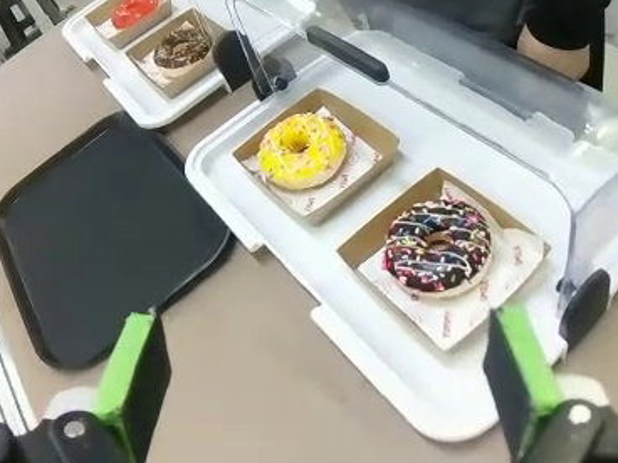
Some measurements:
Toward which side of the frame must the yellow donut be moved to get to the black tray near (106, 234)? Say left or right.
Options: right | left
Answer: left
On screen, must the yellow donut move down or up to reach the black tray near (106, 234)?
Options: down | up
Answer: down
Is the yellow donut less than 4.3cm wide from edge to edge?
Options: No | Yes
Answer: No
